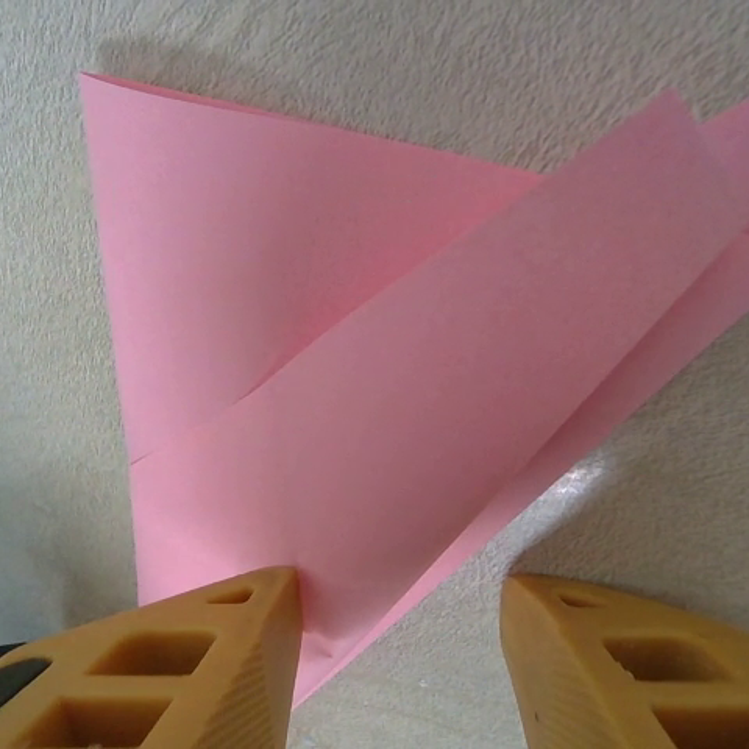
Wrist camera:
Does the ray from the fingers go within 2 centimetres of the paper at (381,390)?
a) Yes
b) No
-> b
